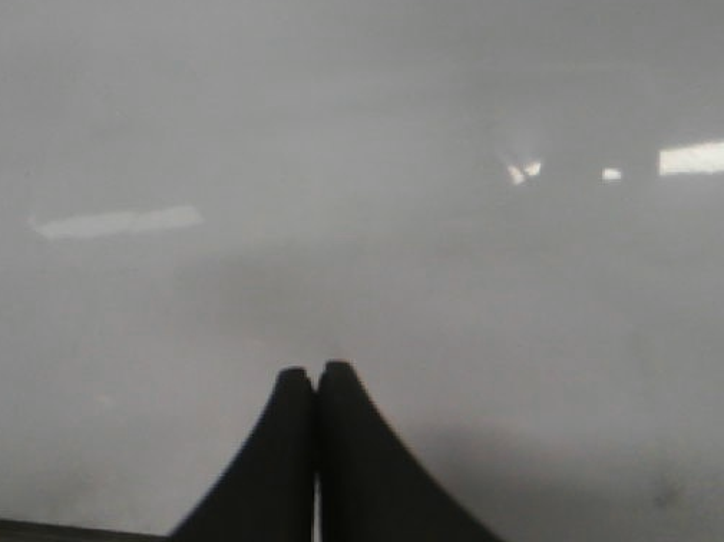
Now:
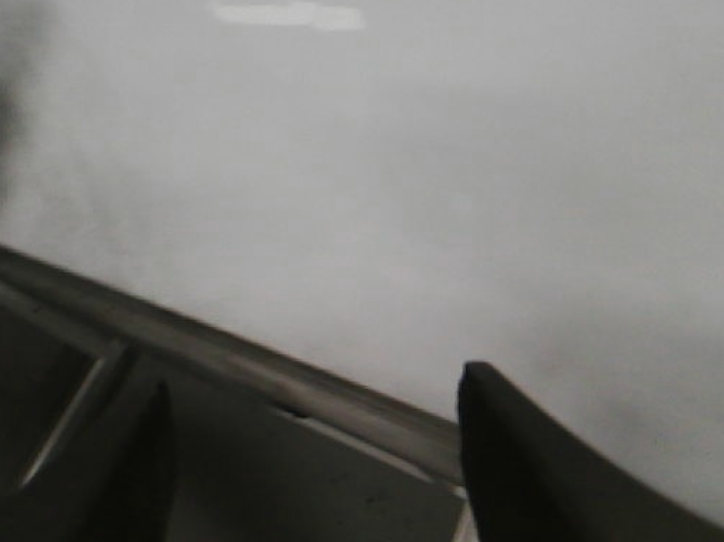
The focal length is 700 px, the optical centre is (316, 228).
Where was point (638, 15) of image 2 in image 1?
[246, 125]
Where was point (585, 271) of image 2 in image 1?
[271, 343]
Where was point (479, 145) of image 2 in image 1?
[165, 254]
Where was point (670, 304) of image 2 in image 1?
[337, 352]
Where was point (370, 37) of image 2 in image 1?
[59, 183]
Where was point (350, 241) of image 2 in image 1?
[81, 374]
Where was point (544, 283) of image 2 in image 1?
[244, 363]
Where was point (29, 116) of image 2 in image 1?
out of view
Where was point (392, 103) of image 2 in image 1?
[89, 236]
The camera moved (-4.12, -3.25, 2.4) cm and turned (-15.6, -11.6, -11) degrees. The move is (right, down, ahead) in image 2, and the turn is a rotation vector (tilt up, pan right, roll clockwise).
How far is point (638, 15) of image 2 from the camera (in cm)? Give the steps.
Same point in image 1: (246, 125)
Lens distortion: small
Without the rotation = (246, 125) rotated by (15.6, 11.6, 11) degrees = (431, -82)
Parallax in x = 431 - 638 = -207 px
Pixels from centre = 431 - 316 = 115 px
Depth = (focal length * move right - pixels from centre * move ahead) / parallax = (700 * (-4.12) - 115 * 2.4) / (-207) = (-2884 - 276) / (-207) = -3160 / (-207) = 15.3 cm
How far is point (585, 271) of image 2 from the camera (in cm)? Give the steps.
Same point in image 1: (271, 343)
Lens distortion: small
Without the rotation = (271, 343) rotated by (15.6, 11.6, 11) degrees = (410, 155)
Parallax in x = 410 - 585 = -175 px
Pixels from centre = 410 - 316 = 94 px
Depth = (focal length * move right - pixels from centre * move ahead) / parallax = (700 * (-4.12) - 94 * 2.4) / (-175) = (-2884 - 225.6) / (-175) = -3109.6 / (-175) = 17.8 cm
